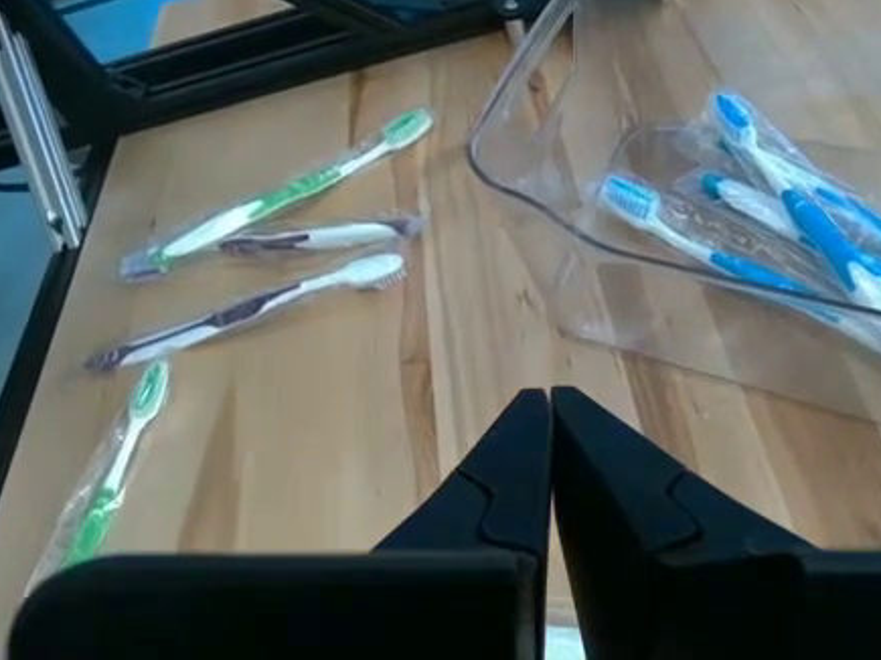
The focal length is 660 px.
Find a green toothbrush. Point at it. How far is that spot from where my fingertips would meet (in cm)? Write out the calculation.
Where the fingertips would meet: pixel (558, 408), depth ≈ 10.9 cm
Green toothbrush: pixel (146, 264), depth ≈ 38.1 cm
Ahead = object depth − fingertip depth = 38.1 − 10.9 = 27.2 cm
Right of the fingertips ≈ -21.4 cm
Down from the fingertips ≈ -3.8 cm
Distance = √(ahead² + right² + down²) = √(27.2² + (-21.4)² + (-3.8)²) = 34.8 cm
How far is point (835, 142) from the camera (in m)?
0.333
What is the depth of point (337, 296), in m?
0.346
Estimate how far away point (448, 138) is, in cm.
39.9
